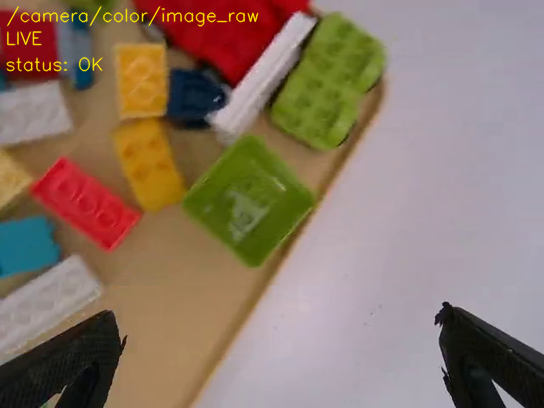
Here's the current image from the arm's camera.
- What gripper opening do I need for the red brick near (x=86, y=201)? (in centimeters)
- About 3.3 centimetres.
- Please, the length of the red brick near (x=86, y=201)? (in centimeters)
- About 6.6 centimetres.
